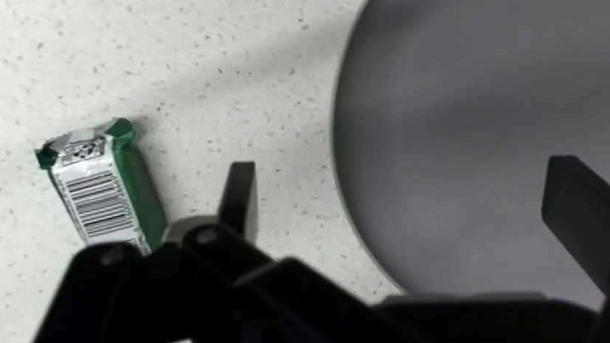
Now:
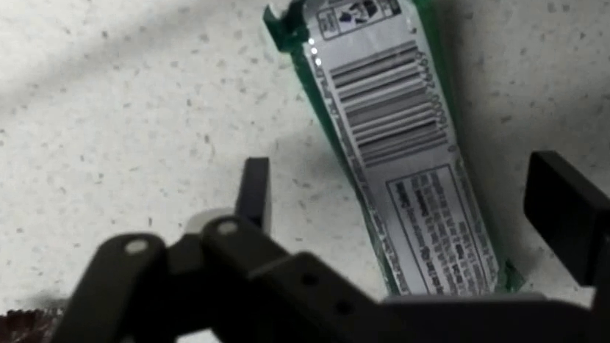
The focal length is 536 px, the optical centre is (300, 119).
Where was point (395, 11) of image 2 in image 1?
[101, 153]
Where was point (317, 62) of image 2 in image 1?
[59, 178]
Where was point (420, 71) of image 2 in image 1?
[114, 186]
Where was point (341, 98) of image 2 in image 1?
[72, 197]
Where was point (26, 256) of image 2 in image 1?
out of view
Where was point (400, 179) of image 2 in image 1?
hidden
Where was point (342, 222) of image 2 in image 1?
hidden
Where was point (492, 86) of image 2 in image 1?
[182, 191]
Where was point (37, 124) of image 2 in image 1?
out of view
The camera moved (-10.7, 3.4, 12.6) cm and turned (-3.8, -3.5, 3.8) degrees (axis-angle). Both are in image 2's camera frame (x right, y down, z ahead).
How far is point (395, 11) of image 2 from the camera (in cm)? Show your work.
In image 1: (101, 153)
Lens distortion: small
Corrected for the turn = (101, 153) rotated by (3.8, 3.5, -3.8) degrees = (139, 129)
Parallax in x = 139 - 395 = -256 px
Pixels from centre = 139 - 300 = -161 px
Depth = (focal length * move right - pixels from centre * move ahead) / parallax = (536 * (-10.7) - (-161) * 12.6) / (-256) = (-5735.2 - (-2028.6)) / (-256) = -3706.6 / (-256) = 14.5 cm
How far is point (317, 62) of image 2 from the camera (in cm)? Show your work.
In image 1: (59, 178)
Lens distortion: small
Corrected for the turn = (59, 178) rotated by (3.8, 3.5, -3.8) degrees = (102, 155)
Parallax in x = 102 - 317 = -215 px
Pixels from centre = 102 - 300 = -198 px
Depth = (focal length * move right - pixels from centre * move ahead) / parallax = (536 * (-10.7) - (-198) * 12.6) / (-215) = (-5735.2 - (-2494.8)) / (-215) = -3240.4 / (-215) = 15.1 cm
